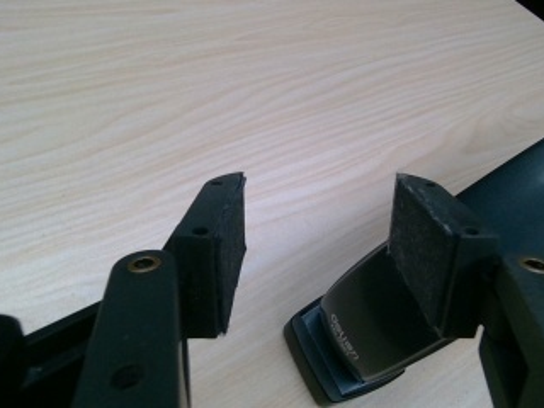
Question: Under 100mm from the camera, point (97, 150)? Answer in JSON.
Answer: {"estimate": false}

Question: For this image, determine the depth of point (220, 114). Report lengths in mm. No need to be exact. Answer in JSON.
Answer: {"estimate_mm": 280}

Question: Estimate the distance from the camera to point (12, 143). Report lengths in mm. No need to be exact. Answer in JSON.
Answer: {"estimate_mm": 240}

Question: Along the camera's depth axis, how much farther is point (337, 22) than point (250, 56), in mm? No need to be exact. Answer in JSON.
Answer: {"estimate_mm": 53}

